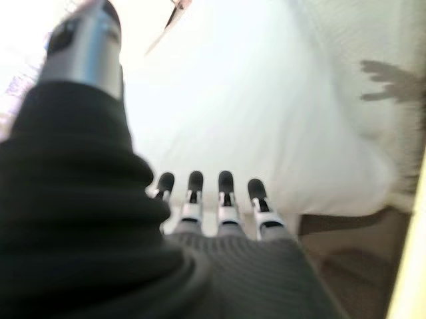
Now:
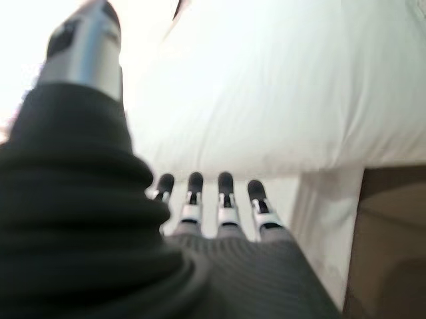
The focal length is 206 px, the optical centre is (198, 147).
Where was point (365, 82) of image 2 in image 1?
[299, 138]
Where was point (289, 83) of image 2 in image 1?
[242, 126]
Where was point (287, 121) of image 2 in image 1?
[236, 161]
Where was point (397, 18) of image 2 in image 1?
[335, 84]
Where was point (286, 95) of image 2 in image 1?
[238, 136]
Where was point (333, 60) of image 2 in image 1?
[278, 114]
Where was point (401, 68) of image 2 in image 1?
[330, 130]
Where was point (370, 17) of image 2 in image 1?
[313, 80]
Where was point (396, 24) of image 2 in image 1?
[333, 89]
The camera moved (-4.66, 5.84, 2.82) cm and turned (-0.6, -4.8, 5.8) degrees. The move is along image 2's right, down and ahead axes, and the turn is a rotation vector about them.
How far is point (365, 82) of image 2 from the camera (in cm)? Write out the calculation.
Same point in image 1: (299, 138)
Lens distortion: too large to triangulate
Estimated depth ≈ 31.8 cm
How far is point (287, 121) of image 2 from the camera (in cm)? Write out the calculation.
Same point in image 1: (236, 161)
Lens distortion: small
Corrected for the turn = (236, 161) rotated by (0.6, 4.8, -5.8) degrees = (255, 154)
Shift in y = 154 − 121 = 33 px
Pixels from centre = 154 − 147 = 7 px
Depth = (focal length × move down − pixels from centre × move ahead) ÷ shift = (206 × 5.84 − 7 × 2.82) ÷ 33 = (1203.04 − 19.74) ÷ 33 = 1183.3 ÷ 33 = 35.9 cm
